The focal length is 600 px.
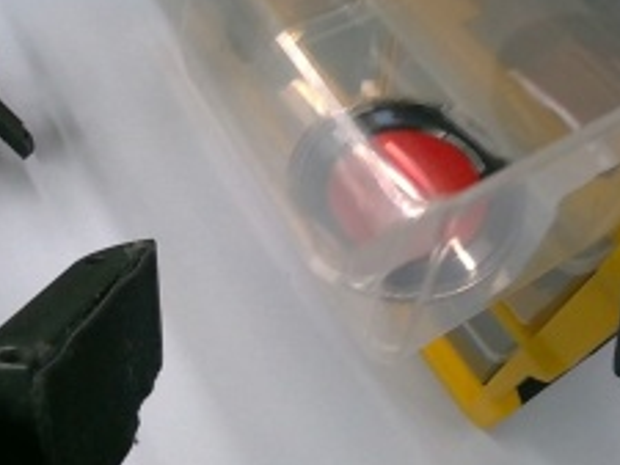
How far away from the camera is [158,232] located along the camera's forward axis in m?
0.411

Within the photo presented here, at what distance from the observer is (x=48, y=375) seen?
6.3cm

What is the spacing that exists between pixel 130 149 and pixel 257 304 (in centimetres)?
15.8

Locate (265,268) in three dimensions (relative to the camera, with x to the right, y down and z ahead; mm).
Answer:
(-29, 24, 397)

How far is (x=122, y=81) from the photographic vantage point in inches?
18.86

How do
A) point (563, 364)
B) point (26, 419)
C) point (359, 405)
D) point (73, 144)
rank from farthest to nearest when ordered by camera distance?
1. point (73, 144)
2. point (359, 405)
3. point (563, 364)
4. point (26, 419)

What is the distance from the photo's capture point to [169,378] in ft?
1.190

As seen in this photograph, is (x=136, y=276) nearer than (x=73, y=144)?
Yes

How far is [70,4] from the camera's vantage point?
0.522 meters

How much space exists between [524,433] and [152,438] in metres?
0.215

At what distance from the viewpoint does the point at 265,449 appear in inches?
13.47

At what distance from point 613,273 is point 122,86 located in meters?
0.400

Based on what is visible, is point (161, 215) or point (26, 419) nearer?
point (26, 419)

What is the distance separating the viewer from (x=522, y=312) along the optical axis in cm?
24.7

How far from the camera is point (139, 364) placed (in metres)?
0.088

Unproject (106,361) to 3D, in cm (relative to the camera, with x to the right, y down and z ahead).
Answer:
(-2.6, 1.6, 7.7)

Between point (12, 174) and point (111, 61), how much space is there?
0.122 meters

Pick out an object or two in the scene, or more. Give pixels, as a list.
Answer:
- red disc [409, 180]
